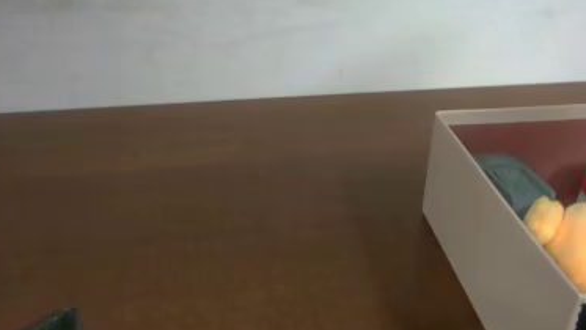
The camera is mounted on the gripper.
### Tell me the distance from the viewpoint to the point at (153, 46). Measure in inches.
23 in

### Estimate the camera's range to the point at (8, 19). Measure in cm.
56 cm

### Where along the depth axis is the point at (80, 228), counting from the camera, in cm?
41 cm

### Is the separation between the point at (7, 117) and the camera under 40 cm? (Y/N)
N

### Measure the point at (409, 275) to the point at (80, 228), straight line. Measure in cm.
25 cm

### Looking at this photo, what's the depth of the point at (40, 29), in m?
0.56 m

